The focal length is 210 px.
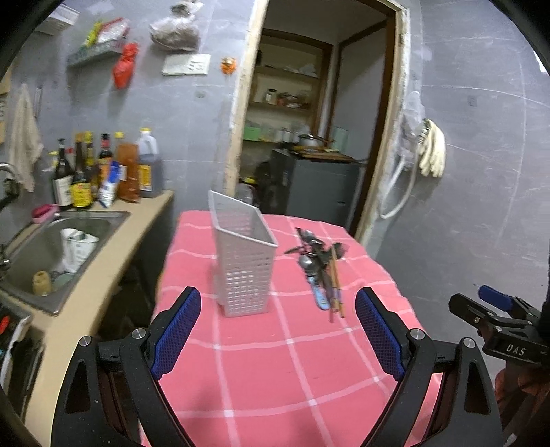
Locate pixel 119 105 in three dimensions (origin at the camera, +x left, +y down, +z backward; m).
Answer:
(0.597, -0.481, -0.521)

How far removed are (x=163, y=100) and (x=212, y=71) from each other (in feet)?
0.677

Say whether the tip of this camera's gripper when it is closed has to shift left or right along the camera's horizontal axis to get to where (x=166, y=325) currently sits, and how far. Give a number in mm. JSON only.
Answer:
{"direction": "left", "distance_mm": 46}

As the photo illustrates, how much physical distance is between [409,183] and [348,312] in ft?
2.473

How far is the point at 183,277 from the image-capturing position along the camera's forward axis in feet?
1.112

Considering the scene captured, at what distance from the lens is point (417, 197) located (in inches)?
31.87

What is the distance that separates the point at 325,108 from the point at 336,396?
82.70 inches

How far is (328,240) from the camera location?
58.0cm

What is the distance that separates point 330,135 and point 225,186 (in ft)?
4.432

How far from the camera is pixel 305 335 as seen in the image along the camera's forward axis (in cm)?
29.4

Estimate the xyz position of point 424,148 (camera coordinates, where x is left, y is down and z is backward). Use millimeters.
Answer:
(-611, -347, -661)

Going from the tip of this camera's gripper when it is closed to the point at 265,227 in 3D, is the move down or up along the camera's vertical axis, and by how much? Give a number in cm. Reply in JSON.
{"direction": "up", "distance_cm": 4.2}

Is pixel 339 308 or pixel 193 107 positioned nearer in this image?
pixel 339 308

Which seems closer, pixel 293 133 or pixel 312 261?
pixel 312 261

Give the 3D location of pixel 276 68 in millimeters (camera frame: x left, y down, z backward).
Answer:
(-2, -1528, -1536)

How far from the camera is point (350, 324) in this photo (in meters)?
0.322

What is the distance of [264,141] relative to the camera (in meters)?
1.864

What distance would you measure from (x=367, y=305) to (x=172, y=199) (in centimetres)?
82.4

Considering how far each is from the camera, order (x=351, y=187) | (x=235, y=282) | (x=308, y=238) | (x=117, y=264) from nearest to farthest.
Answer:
(x=235, y=282) → (x=117, y=264) → (x=308, y=238) → (x=351, y=187)

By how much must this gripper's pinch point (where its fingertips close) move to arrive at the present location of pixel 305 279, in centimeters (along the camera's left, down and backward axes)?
(-5.9, 6.1, -28.7)

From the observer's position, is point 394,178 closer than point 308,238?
No

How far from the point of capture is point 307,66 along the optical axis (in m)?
1.565

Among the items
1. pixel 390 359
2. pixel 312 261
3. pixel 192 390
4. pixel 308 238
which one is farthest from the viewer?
pixel 308 238

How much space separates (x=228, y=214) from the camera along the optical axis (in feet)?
1.077

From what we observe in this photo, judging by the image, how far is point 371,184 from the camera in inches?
38.58

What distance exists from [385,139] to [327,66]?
134.0 centimetres

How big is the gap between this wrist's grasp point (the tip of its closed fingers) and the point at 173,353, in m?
0.076
